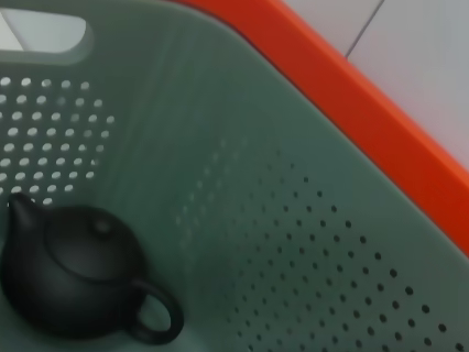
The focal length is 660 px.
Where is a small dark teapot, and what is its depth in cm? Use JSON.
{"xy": [73, 263], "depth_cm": 34.9}
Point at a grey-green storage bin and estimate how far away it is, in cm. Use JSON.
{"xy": [345, 318], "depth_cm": 32.2}
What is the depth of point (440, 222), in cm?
27.7
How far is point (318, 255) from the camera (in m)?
0.328
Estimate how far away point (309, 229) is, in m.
0.330
